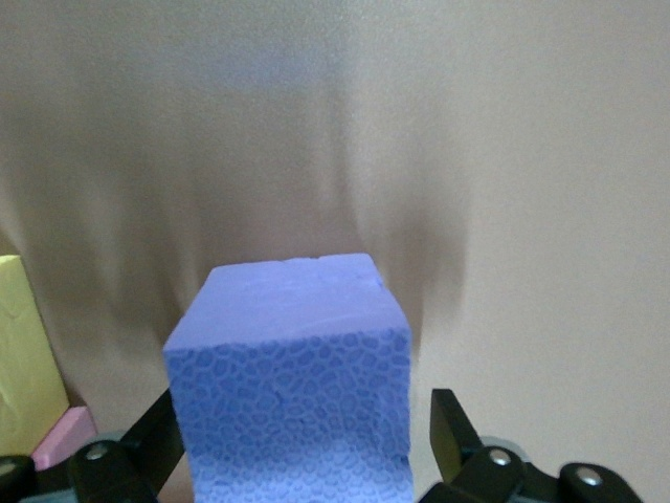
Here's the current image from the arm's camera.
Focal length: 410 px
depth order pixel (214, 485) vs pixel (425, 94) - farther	Pixel (425, 94)
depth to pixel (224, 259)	0.150 m
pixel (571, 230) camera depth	0.160 m
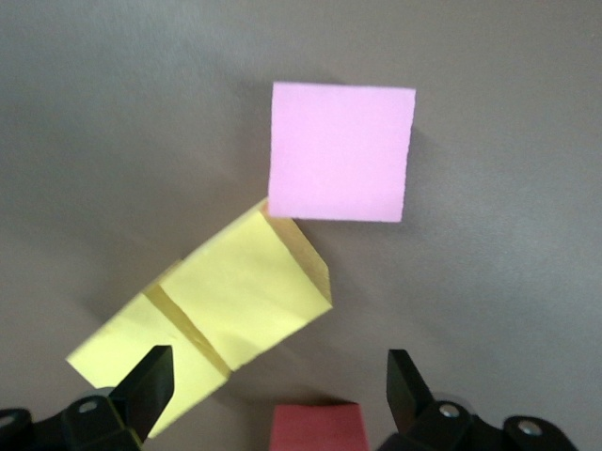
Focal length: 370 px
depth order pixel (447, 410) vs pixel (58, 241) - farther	Pixel (58, 241)
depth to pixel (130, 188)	0.228 m
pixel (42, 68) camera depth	0.213 m
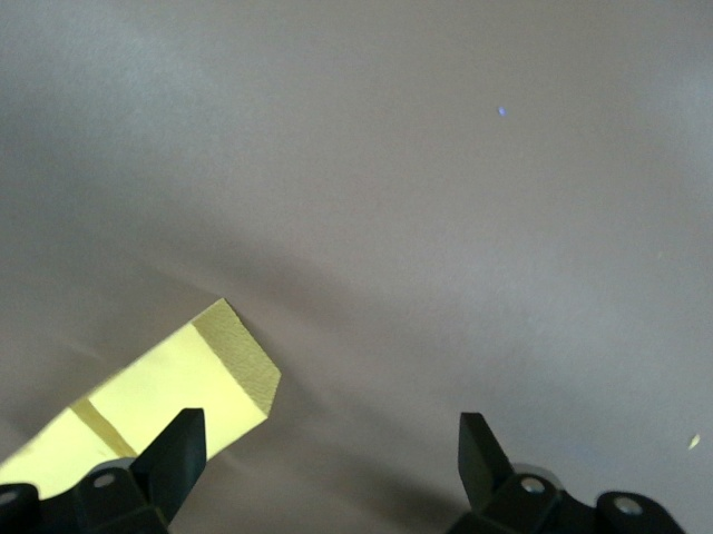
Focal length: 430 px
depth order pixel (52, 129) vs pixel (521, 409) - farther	Pixel (521, 409)
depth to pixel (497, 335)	0.278 m
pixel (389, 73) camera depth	0.252 m
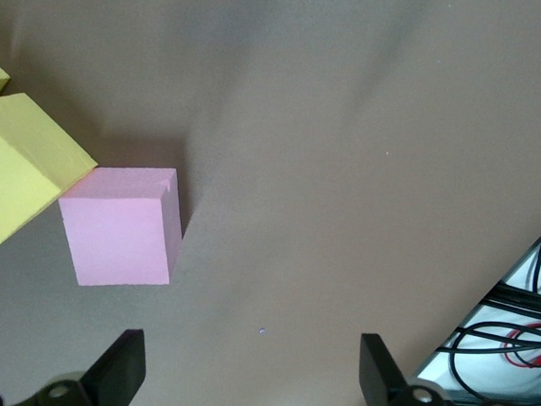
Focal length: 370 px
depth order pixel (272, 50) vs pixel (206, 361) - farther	Pixel (206, 361)
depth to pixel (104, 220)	0.222 m
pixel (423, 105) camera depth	0.273 m
